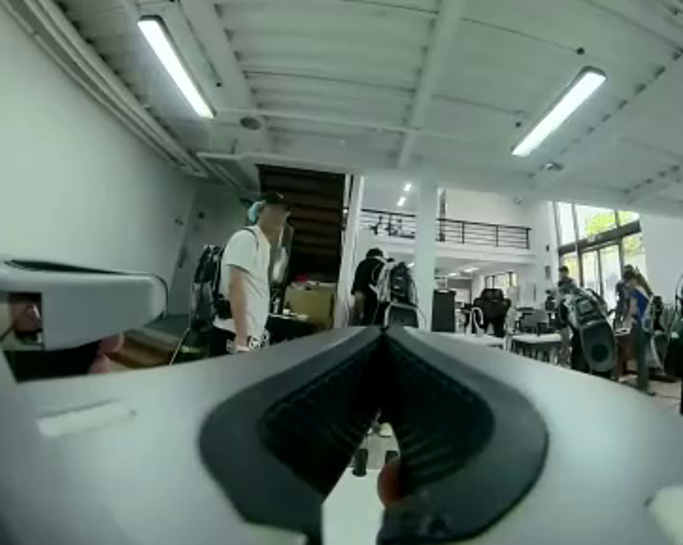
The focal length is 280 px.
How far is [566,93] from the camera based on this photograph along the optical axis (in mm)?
1252

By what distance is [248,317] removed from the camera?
4.886 feet

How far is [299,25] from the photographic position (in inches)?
58.15

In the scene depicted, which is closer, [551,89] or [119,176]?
[551,89]

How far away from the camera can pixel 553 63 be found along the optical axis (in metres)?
1.289

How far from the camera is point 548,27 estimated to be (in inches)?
40.46

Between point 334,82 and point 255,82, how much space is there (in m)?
0.769

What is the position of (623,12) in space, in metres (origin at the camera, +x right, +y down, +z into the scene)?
(1.689, -1.421, 0.691)

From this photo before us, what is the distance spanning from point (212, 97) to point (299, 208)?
2040mm

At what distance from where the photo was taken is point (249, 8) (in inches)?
53.57

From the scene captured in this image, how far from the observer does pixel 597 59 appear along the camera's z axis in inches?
43.84

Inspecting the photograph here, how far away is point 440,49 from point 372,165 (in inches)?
73.58

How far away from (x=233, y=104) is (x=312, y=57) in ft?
3.606

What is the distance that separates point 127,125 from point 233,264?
106.21 inches

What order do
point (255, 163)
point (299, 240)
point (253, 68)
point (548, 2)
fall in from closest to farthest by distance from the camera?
point (548, 2) < point (253, 68) < point (255, 163) < point (299, 240)

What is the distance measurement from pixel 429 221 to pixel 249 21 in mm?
2682

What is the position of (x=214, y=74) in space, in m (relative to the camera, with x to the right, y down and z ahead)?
(-1.247, -1.704, 2.096)

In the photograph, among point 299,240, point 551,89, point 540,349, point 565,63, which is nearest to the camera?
point 565,63

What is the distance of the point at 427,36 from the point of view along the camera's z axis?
138.9 cm

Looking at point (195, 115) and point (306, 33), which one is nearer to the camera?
point (306, 33)

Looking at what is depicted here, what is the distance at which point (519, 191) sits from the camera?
10.136 feet

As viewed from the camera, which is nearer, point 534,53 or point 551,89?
point 534,53

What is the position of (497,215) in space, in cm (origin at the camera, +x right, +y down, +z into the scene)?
(279.5, -90.4, 457.1)
